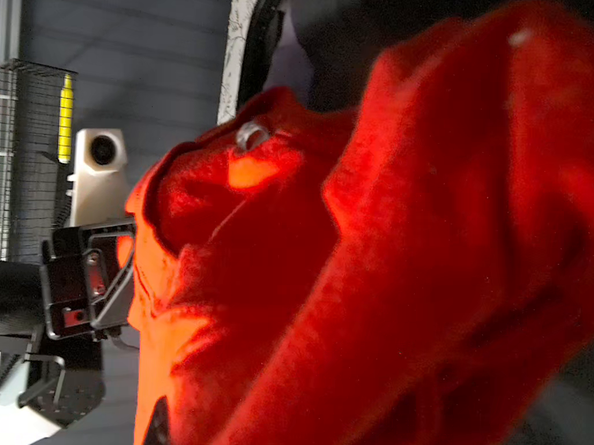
Compared to the surface at (374, 23), how much farther from the lens is the surface at (60, 165)? 285 mm
Which one is deeper in the image, the surface at (171, 216) or the surface at (199, 112)? the surface at (199, 112)
What depth does the camera see the surface at (174, 103) at? 702 mm
